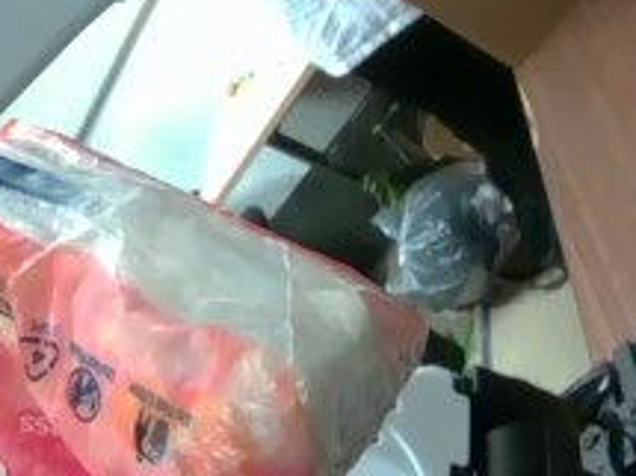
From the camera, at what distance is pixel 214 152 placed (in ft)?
8.832

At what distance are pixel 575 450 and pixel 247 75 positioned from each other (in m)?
2.288

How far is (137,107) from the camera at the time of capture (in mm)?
2894

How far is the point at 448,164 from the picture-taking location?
2.423m

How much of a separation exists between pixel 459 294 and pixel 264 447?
212.0 centimetres

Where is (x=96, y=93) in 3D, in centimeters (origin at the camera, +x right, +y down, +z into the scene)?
(-68.0, -44.2, 287.0)

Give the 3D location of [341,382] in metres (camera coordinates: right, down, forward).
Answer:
(0.002, 0.012, 0.080)

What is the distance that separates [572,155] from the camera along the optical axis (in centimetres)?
78.2

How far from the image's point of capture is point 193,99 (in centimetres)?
288.2

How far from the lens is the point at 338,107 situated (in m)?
2.786

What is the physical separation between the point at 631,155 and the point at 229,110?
204.3 cm

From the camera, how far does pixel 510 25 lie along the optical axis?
91.6 cm

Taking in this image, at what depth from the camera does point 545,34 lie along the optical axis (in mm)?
916

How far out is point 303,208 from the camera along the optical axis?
2852 millimetres

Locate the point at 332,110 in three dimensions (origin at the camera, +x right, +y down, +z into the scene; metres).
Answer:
(0.034, -0.366, 2.794)

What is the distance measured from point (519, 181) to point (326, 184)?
3.291 feet
